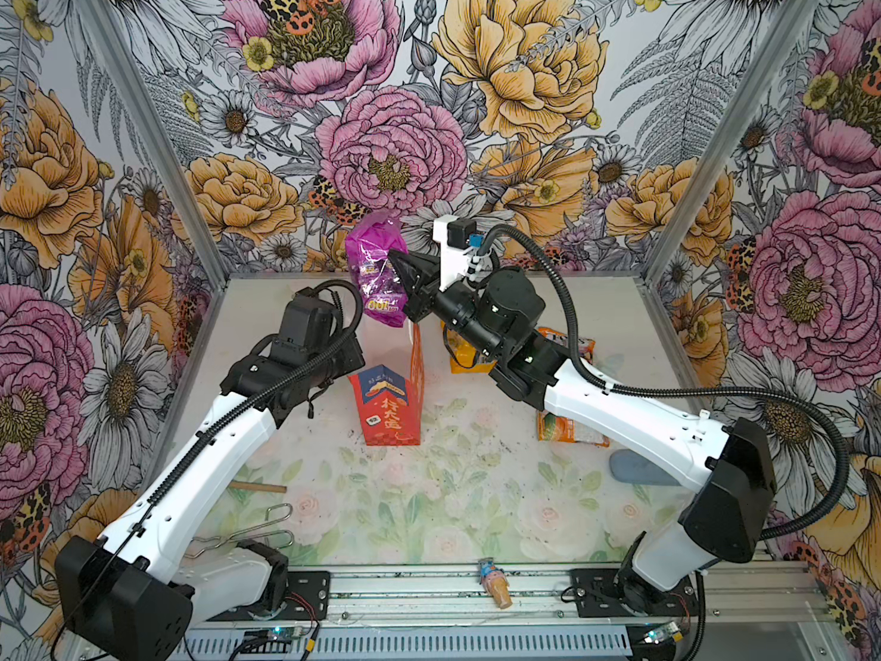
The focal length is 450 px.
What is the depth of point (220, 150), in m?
1.00
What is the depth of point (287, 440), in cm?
93.8
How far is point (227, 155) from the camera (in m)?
1.00
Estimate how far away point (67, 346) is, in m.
0.73
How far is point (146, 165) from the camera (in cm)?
94.6
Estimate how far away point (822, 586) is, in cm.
75.8
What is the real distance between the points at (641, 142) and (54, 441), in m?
1.23
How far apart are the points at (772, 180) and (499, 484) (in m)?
0.78
